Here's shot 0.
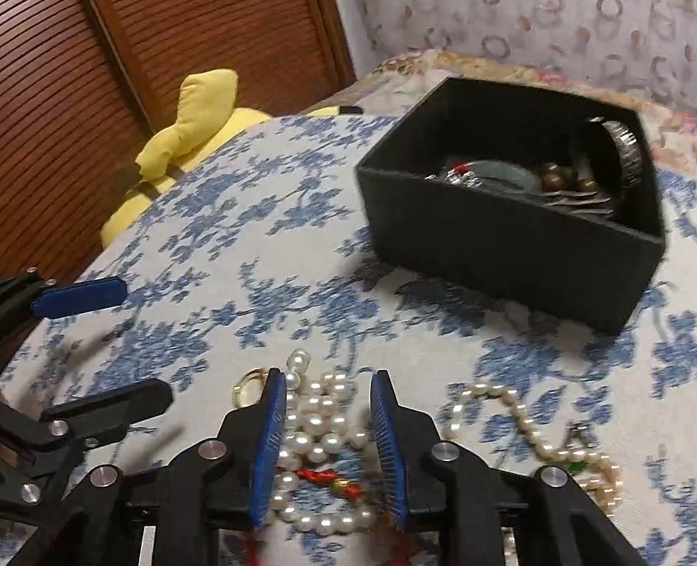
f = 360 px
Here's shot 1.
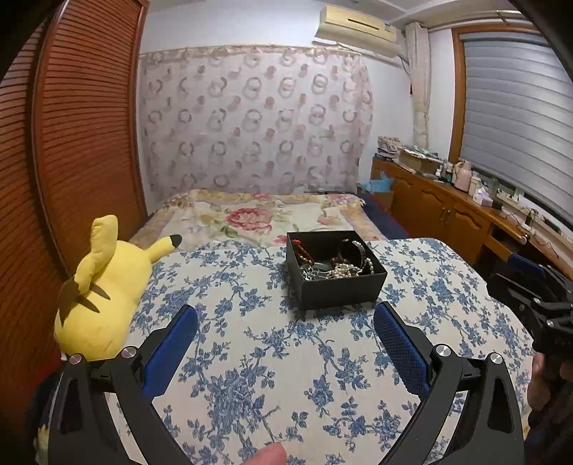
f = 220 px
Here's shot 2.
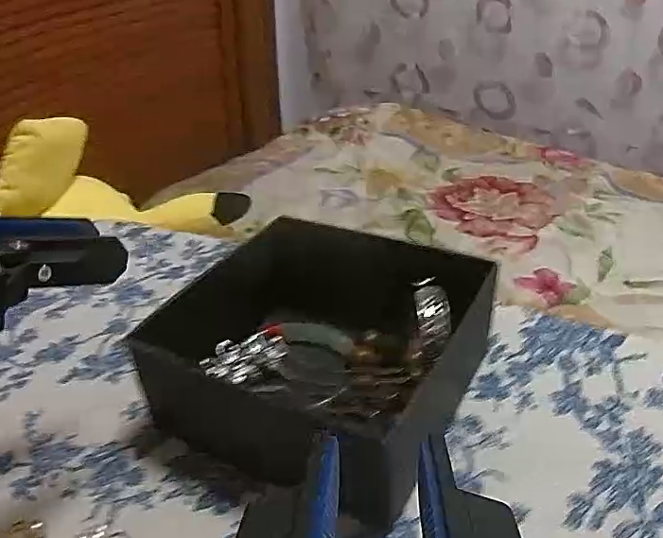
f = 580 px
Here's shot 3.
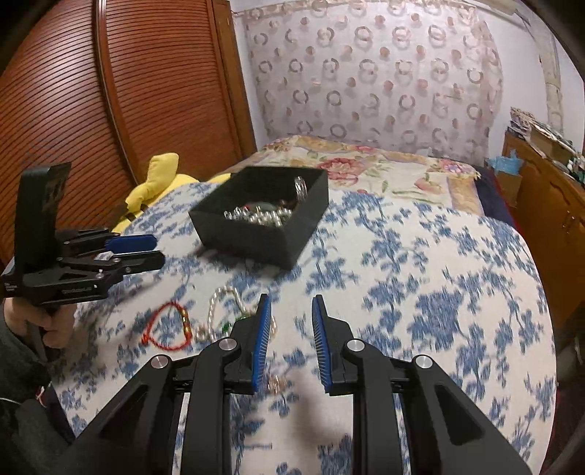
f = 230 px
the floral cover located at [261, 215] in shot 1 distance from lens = 124.0 cm
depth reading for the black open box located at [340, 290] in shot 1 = 29.0 cm
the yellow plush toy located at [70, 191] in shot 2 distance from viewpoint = 70.9 cm
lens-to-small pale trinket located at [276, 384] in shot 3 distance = 14.5 cm
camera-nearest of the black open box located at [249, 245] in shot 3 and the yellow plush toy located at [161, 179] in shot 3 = the black open box
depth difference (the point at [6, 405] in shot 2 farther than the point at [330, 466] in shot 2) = 18.4 cm
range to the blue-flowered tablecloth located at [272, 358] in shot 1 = 23.5 cm
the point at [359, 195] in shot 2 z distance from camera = 114.2 cm
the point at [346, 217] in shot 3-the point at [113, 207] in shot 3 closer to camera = the point at [346, 217] in shot 3
